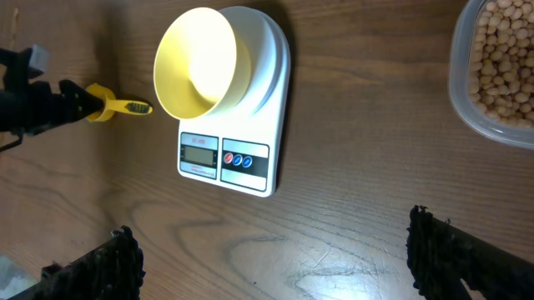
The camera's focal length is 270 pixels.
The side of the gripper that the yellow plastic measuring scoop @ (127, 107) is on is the left.
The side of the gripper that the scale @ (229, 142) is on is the left.
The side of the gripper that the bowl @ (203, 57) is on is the left.
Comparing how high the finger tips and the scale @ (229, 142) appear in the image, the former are lower.
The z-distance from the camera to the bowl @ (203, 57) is 32.5 cm.
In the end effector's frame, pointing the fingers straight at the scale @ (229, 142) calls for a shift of 4.5 cm left and 5.9 cm down.
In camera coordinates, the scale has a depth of 33.2 cm.
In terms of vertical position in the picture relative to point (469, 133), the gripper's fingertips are further down.
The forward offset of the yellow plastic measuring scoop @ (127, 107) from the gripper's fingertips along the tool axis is 36.1 cm.
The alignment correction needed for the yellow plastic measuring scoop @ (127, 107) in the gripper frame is 22.9 cm left and 5.1 cm down.
